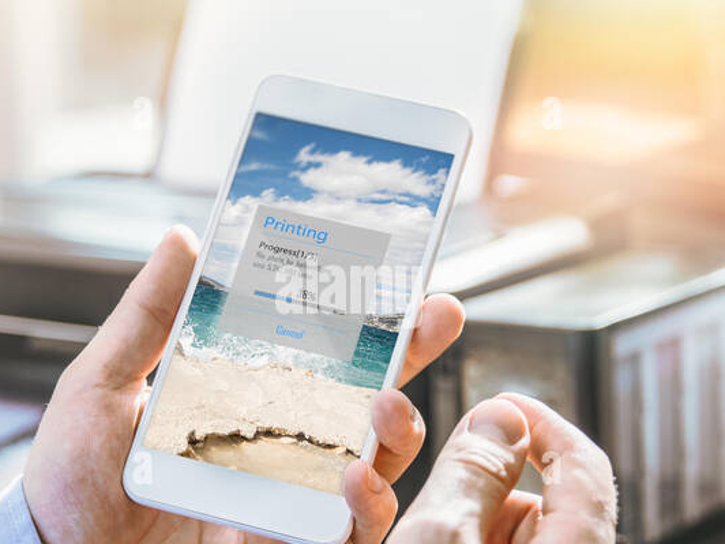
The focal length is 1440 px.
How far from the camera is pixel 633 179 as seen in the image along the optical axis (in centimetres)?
112

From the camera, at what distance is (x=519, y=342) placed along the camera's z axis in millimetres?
790

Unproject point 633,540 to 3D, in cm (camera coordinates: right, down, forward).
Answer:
(15, 15, 82)

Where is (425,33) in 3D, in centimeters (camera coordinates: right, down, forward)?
(4, -15, 94)

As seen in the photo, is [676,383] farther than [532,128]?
No

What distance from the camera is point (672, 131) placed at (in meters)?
1.22

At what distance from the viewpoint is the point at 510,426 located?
1.74 ft

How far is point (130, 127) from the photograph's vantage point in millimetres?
1698

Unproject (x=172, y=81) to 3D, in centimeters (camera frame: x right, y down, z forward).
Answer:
(-14, -14, 110)

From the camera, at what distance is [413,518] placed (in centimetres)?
48

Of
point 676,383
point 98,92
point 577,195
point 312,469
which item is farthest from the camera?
point 98,92

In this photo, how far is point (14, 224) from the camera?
37.9 inches

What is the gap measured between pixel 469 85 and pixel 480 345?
20 cm

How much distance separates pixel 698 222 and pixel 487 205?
7.5 inches

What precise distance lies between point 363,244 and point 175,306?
0.30 feet

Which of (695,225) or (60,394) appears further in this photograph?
(695,225)

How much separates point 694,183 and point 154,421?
0.57m

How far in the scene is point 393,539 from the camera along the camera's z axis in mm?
478

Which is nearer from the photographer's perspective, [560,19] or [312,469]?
[312,469]

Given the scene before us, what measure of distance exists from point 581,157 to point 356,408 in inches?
24.1

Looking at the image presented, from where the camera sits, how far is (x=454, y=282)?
82 centimetres

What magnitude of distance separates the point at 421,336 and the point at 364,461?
0.07 metres

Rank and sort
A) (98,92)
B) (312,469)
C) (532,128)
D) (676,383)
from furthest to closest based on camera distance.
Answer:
(98,92)
(532,128)
(676,383)
(312,469)
